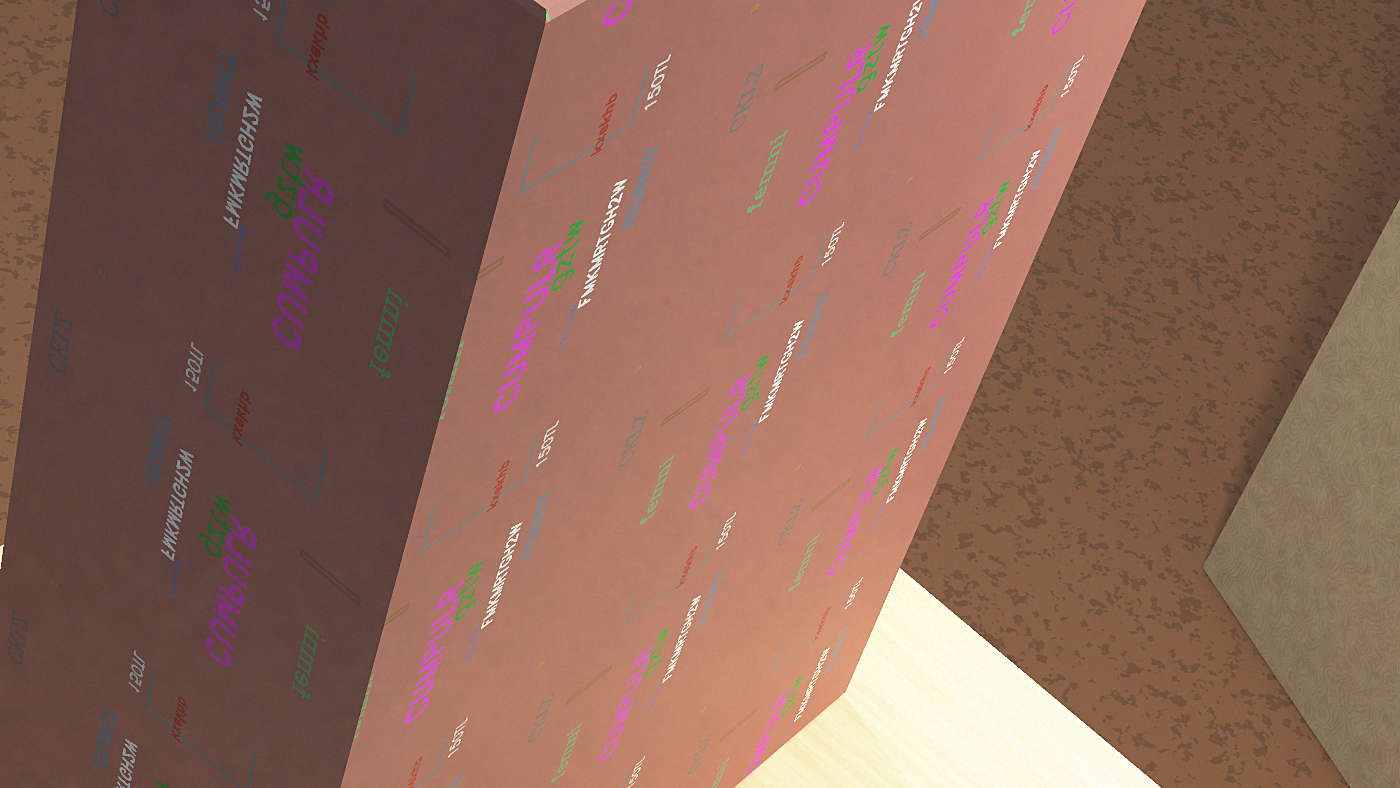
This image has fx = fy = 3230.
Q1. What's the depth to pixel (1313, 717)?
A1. 2581 mm.

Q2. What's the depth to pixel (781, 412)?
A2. 446 mm.

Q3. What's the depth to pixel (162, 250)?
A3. 371 mm.

